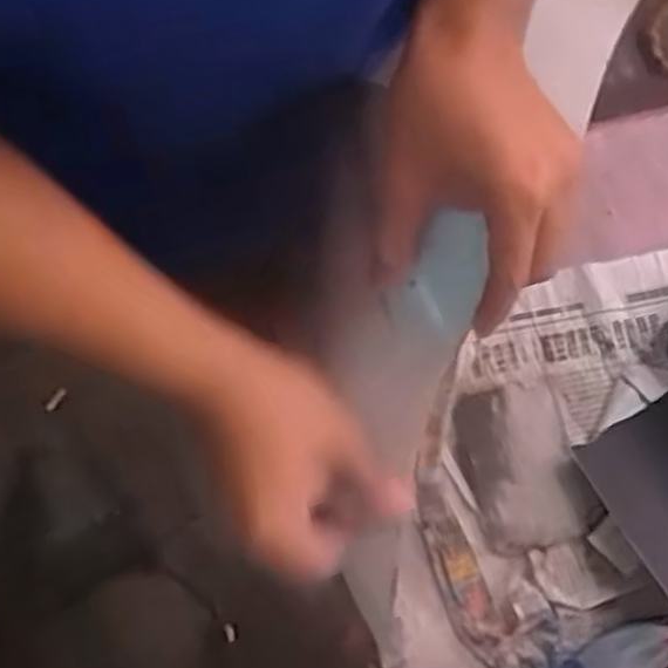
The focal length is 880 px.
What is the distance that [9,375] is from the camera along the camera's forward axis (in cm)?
148.1

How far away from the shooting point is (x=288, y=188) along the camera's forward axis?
0.518m

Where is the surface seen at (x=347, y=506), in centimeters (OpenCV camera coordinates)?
(1.0, 9.3, 48.0)

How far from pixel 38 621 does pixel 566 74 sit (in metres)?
1.167

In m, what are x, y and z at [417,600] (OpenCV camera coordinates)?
(0.060, 0.182, 0.601)

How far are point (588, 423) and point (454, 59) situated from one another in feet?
0.987

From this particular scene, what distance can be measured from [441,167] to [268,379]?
14.3cm

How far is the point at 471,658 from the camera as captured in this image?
587 millimetres

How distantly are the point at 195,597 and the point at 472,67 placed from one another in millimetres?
1124

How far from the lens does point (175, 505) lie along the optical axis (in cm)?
141.5

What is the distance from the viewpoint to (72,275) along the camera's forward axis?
1.429 feet

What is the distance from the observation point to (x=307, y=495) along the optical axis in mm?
470

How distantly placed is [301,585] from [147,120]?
1040mm

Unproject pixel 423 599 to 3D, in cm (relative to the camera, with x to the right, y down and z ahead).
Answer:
(6.4, 18.2, 60.0)

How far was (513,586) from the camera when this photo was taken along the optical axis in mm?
572

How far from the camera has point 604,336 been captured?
2.011ft

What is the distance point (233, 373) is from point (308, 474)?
0.066 m

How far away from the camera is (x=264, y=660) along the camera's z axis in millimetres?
1350
